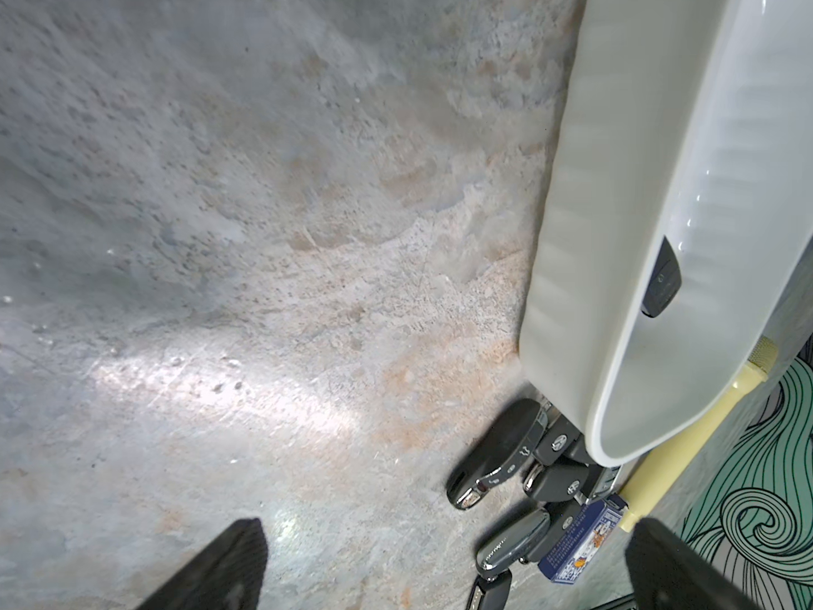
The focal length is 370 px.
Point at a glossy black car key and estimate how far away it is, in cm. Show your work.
Pixel: (514, 541)
Edge pixels: (478, 571), (548, 512)
Size in the image = √((548 - 478)² + (571 - 512)²) = 92 px
True size ≈ 6.6 cm
Distance = focal length · true size / size in the image = 370 · 6.6 / 92 = 26.5 cm
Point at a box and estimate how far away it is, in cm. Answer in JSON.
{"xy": [563, 564], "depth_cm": 35.9}
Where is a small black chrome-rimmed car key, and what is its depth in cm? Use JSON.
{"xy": [551, 482], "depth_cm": 27.8}
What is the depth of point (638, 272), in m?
0.135
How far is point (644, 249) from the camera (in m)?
0.132
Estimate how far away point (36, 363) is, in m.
0.103
